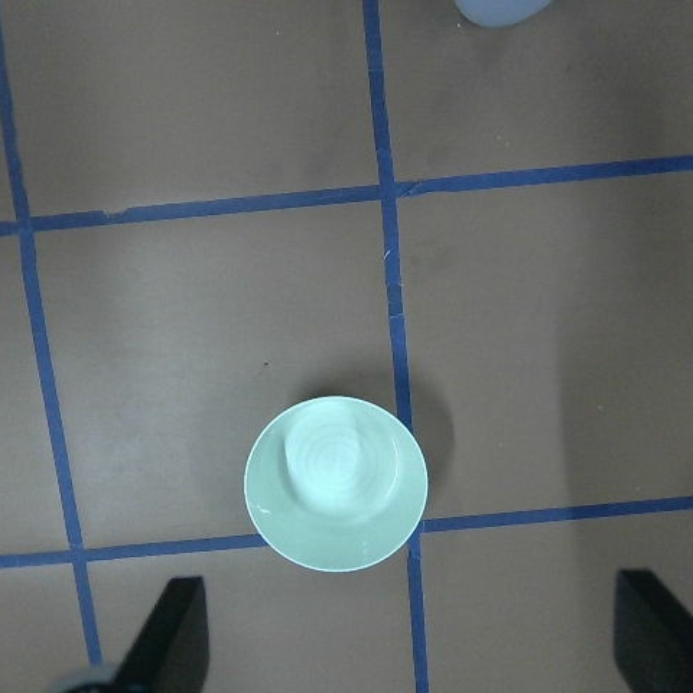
Q: If you want to line up with the mint-green bowl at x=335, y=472, is it a left or a right move?
A: left
Q: How far ahead along the tool axis is the mint-green bowl from the TCP?
A: approximately 310 mm
